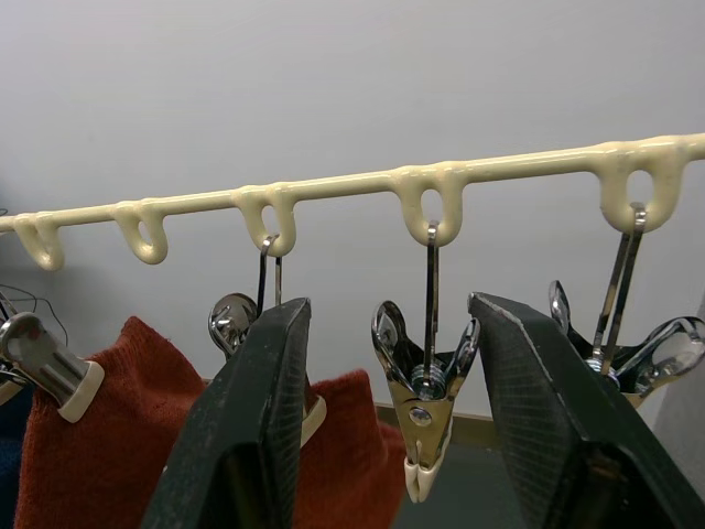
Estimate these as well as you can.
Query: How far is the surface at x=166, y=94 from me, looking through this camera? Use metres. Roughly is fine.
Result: Somewhere near 0.78 metres.
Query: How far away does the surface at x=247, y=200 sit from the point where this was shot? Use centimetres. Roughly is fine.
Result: It's about 15 centimetres away.
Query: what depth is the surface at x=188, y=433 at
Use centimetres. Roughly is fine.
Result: Roughly 7 centimetres from the viewpoint.
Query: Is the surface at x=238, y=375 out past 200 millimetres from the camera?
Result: No
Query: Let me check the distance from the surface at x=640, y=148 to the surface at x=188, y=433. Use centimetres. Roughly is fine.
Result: The distance is about 13 centimetres.
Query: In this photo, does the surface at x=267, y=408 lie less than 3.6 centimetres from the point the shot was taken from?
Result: No
